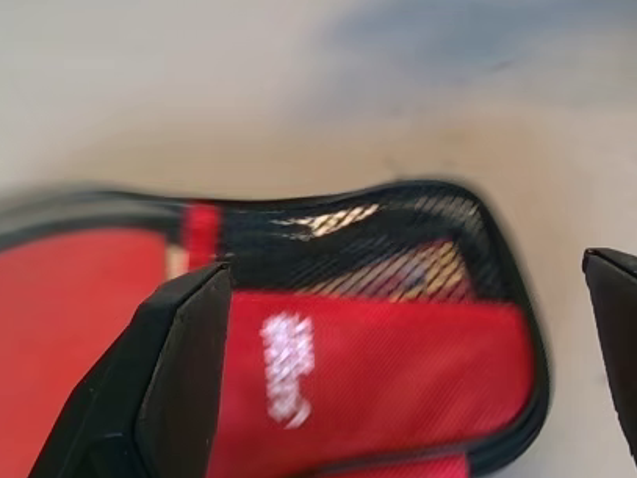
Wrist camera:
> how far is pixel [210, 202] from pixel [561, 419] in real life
17.5 cm
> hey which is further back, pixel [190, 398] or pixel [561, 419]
Pixel [561, 419]
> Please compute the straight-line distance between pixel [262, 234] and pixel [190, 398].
17.2 cm
